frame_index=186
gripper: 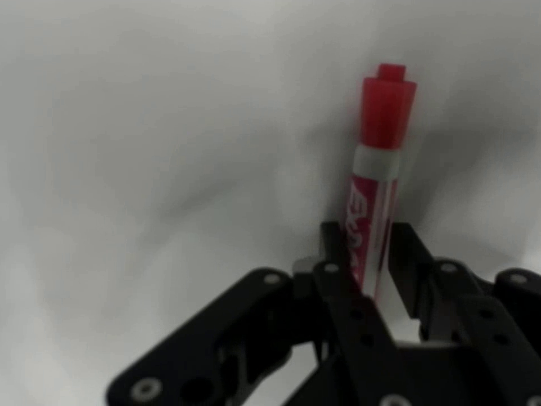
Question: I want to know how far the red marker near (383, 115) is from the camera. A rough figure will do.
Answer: 5 inches

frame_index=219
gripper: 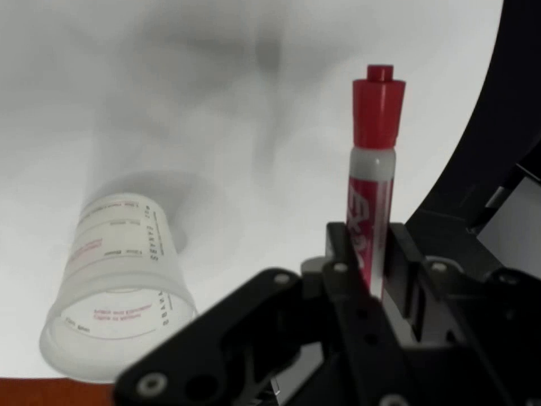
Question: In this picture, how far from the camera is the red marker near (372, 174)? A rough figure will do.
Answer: 6 inches

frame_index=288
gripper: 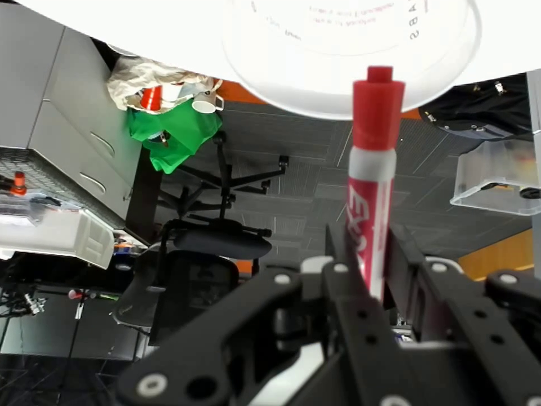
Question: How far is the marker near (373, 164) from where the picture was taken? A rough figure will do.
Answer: 6 inches

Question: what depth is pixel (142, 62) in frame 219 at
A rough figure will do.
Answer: 11 inches

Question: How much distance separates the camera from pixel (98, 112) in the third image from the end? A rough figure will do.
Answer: 6 inches

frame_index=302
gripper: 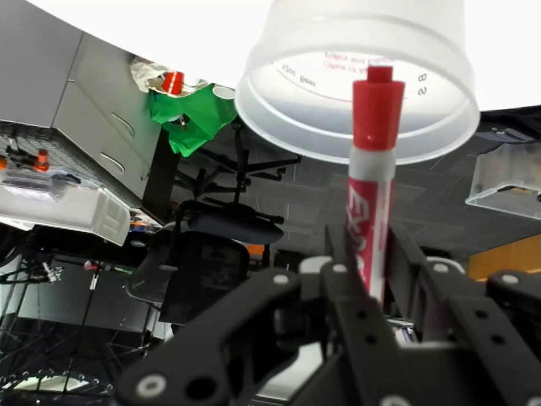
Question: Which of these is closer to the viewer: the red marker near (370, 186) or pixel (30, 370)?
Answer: the red marker near (370, 186)

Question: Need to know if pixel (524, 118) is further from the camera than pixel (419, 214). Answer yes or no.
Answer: no

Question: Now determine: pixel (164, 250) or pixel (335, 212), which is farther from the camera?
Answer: pixel (335, 212)

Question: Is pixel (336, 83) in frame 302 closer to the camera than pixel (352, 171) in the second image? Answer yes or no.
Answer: no

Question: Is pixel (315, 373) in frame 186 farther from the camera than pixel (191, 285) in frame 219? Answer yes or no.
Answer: no

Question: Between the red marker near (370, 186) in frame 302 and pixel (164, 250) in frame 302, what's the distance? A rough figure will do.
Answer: 116 inches

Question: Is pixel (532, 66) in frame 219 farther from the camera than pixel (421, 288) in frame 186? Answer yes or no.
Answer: yes

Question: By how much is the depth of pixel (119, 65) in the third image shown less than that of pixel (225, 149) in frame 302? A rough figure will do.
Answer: 41 inches

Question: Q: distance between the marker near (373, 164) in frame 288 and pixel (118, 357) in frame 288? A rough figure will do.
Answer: 194 inches

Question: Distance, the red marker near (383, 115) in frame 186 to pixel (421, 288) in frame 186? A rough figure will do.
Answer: 2 inches

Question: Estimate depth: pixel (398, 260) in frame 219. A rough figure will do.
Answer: 6 inches

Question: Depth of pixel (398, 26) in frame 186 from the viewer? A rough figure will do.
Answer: 5 inches

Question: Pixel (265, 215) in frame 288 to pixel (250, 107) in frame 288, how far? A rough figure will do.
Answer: 71 inches

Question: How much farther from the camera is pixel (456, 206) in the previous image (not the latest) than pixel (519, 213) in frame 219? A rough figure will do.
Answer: 60 inches

